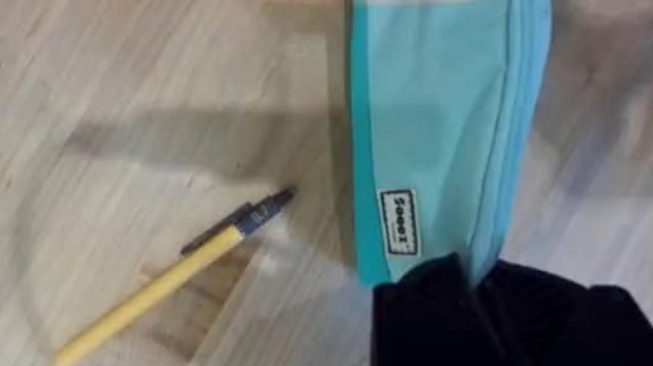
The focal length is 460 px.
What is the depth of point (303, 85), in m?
0.247
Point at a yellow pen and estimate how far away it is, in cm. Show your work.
Location: (165, 287)
Endpoints: (53, 360), (290, 188)
Span in pixels = √((290 − 53)² + (360 − 188)²) = 293 px
True span ≈ 14.6 cm
Distance from the camera = focal length × true span ÷ span in pixels = 460 × 14.6 ÷ 293 = 22.9 cm
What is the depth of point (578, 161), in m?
0.291
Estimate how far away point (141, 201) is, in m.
0.234
